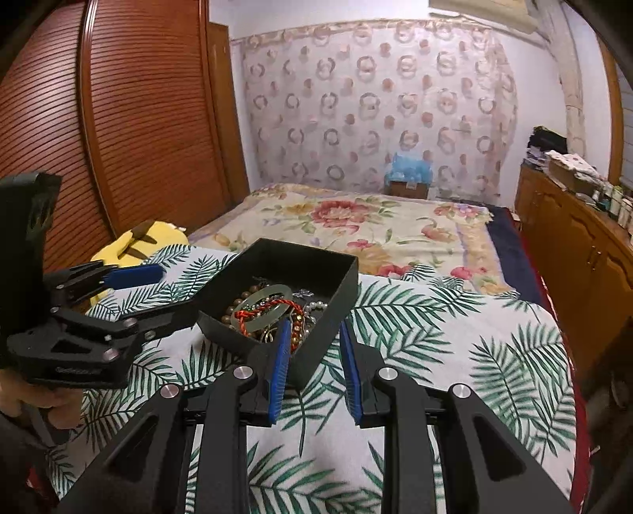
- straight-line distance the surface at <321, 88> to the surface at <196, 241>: 1.6 metres
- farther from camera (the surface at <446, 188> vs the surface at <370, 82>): the surface at <446, 188>
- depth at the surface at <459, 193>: 1.7 metres
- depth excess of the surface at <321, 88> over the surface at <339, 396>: 1.4 metres
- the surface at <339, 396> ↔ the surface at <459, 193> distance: 2.0 metres
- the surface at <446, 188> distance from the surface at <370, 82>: 1.0 metres
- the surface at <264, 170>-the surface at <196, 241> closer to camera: the surface at <196, 241>
